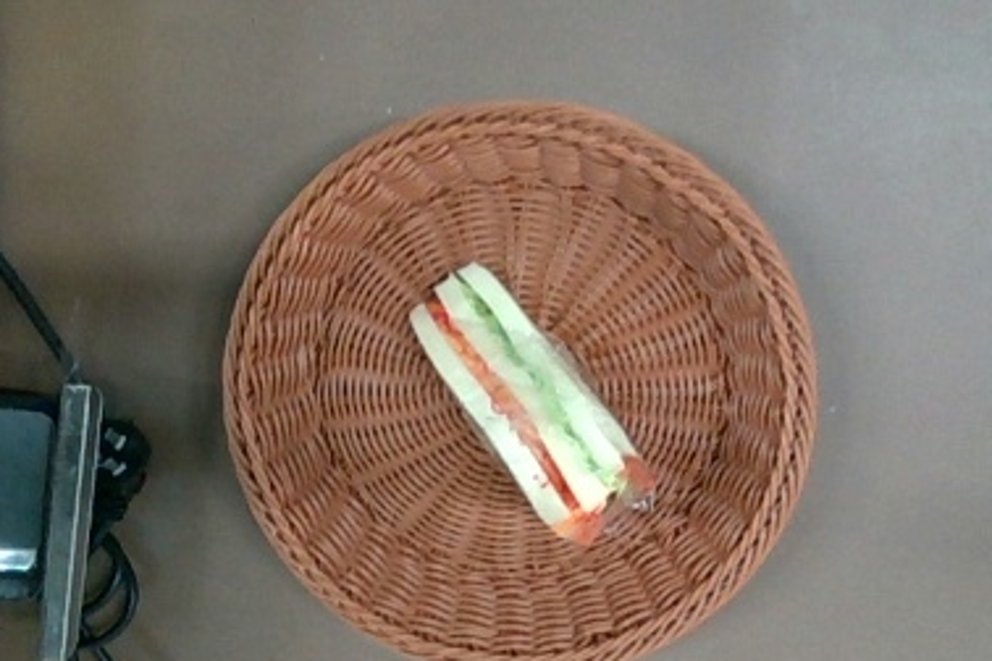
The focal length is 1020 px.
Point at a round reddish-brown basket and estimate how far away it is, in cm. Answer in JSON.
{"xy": [305, 491], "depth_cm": 54.6}
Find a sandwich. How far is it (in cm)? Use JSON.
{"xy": [531, 402], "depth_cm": 46.5}
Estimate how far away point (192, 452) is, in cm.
58.3
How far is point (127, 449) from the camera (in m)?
0.564
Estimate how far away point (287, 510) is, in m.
0.534
